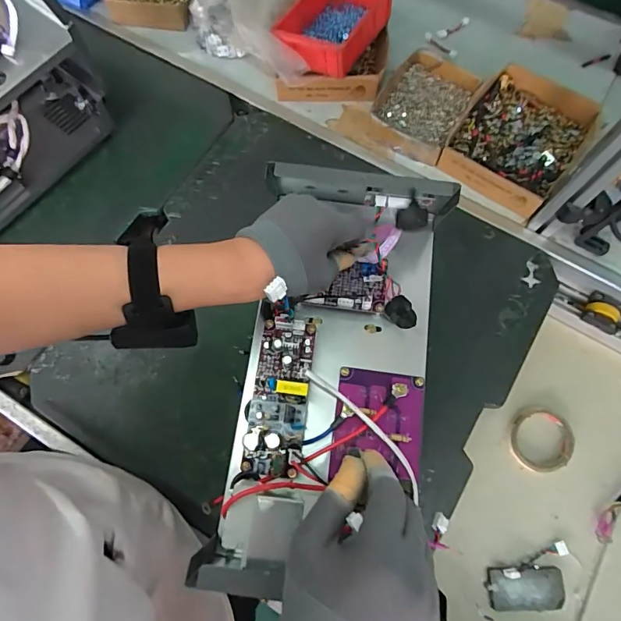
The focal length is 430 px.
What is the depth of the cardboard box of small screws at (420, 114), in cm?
75.6
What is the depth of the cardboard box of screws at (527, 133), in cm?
73.2
